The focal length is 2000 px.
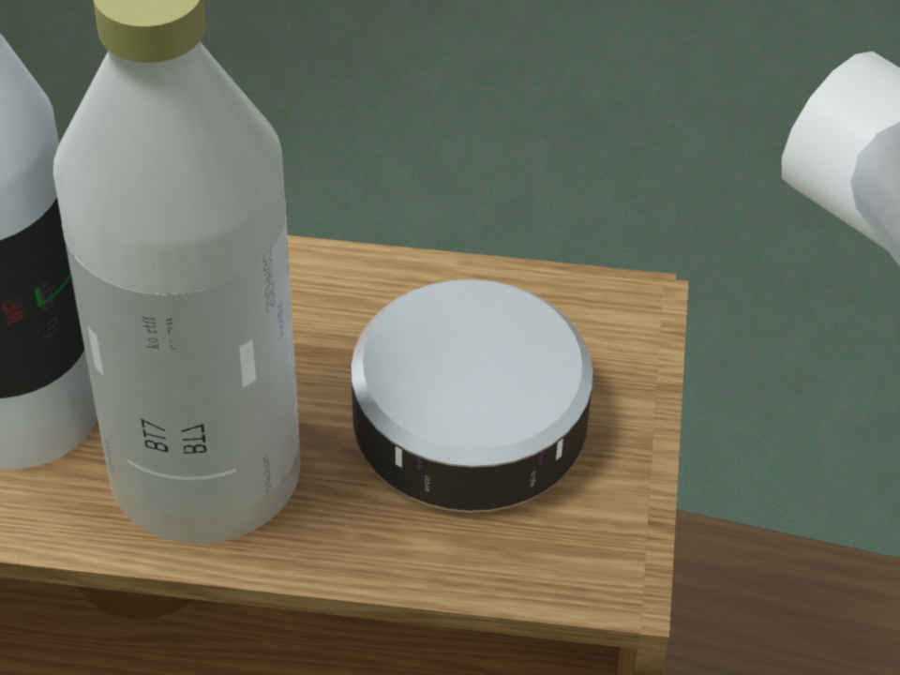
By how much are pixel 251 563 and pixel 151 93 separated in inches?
7.64

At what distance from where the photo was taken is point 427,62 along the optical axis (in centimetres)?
256.1

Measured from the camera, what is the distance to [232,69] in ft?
8.346

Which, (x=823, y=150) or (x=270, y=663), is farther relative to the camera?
(x=270, y=663)

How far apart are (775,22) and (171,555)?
2066mm

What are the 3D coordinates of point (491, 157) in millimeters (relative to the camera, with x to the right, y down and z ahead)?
(51, -221, 2450)

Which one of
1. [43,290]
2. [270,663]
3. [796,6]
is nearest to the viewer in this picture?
[43,290]

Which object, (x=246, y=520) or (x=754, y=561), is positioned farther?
(x=754, y=561)

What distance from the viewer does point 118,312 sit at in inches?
23.77

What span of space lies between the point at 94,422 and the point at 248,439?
90mm

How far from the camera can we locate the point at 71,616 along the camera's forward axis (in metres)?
0.840

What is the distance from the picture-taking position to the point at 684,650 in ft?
3.335

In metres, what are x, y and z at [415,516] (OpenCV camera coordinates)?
(-0.012, 0.062, 0.700)

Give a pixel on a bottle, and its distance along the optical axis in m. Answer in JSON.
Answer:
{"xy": [181, 278], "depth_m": 0.588}

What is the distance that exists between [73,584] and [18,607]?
165 mm

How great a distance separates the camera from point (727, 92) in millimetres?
2535

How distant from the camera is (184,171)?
56.9 cm

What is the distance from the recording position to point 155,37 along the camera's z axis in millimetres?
542
